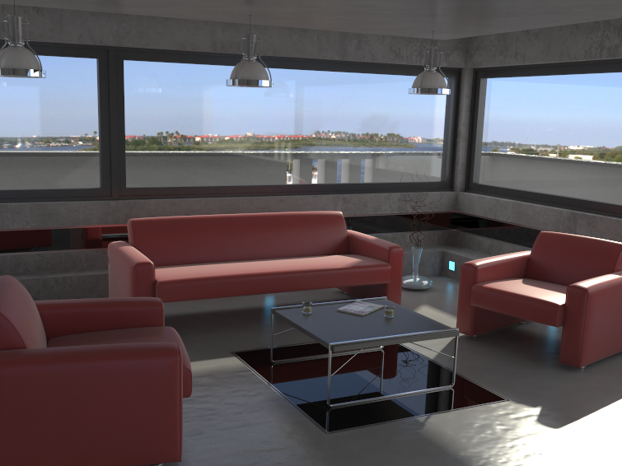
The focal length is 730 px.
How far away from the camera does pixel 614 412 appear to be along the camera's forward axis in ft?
15.8

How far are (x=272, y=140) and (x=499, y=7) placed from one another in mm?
3383

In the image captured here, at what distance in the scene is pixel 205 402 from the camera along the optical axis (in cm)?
474

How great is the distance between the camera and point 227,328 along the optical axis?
252 inches

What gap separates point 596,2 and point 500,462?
3035 millimetres

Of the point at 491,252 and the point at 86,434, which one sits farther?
the point at 491,252

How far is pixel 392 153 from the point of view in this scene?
884 centimetres

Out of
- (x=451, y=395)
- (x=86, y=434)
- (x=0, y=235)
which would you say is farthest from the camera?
(x=0, y=235)

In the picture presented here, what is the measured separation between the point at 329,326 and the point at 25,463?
2.23 metres

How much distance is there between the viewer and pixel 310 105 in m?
8.25

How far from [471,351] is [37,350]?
3598 millimetres

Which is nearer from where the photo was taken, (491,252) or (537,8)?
(537,8)

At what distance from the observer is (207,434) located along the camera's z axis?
4.26 meters

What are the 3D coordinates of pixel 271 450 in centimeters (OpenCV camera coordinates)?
(-22, 123, 408)

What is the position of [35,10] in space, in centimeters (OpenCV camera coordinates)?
(-251, -203, 669)

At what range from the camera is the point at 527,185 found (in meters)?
8.34

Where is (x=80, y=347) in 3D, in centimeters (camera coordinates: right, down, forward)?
(-118, 58, 367)

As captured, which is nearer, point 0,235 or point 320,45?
point 0,235

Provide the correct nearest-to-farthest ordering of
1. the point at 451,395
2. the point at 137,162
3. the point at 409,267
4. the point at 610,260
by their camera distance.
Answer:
the point at 451,395
the point at 610,260
the point at 137,162
the point at 409,267

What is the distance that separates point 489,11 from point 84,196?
13.7ft

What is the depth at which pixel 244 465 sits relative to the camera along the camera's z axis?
3891 millimetres

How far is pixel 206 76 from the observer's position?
302 inches

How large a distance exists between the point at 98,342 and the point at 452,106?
6.04m
